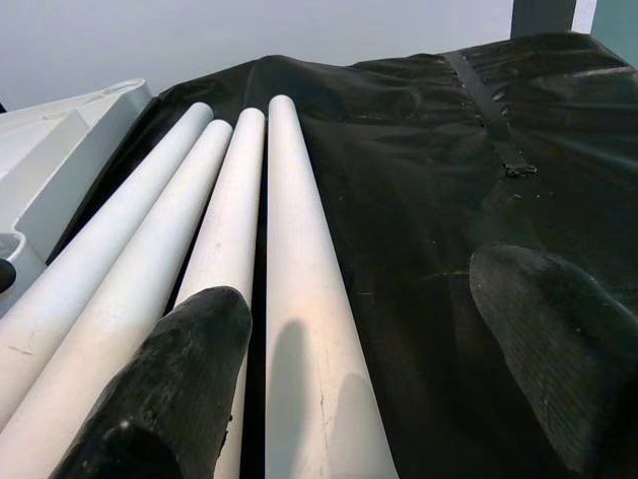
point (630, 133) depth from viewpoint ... 24 cm
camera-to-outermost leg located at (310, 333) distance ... 16 cm
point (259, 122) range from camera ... 35 cm
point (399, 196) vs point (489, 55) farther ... point (489, 55)
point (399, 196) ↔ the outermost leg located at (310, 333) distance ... 11 cm
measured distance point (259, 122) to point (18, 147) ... 20 cm
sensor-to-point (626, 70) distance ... 31 cm
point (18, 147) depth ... 34 cm
